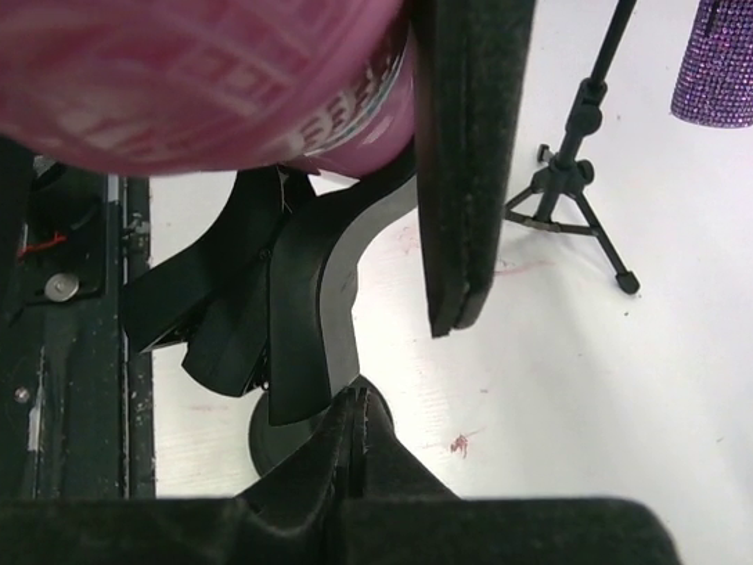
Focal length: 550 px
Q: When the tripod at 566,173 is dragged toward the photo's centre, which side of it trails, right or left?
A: right
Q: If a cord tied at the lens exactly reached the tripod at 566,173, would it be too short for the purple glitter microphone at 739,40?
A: no
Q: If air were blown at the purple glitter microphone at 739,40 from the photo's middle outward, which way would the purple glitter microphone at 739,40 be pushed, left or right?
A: right
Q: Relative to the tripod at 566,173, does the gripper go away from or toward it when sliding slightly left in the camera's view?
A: away from
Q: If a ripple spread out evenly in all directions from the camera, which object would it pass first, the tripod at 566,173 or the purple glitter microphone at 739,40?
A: the purple glitter microphone
